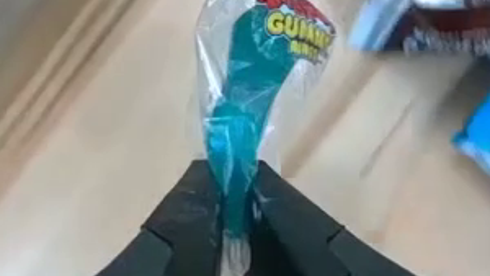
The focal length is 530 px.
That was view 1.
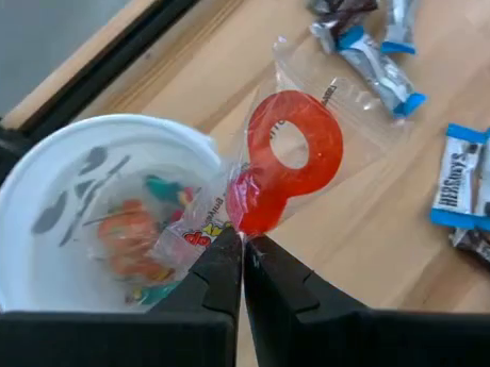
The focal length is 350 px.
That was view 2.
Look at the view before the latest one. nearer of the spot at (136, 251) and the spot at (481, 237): the spot at (136, 251)
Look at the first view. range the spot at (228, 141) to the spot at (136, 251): 3.4 cm
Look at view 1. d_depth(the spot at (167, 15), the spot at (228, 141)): 4.4 cm
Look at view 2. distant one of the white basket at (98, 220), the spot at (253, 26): the spot at (253, 26)
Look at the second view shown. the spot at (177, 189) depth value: 25.7 cm
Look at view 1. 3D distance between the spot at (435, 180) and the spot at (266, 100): 9.1 cm
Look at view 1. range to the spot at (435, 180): 16.9 cm
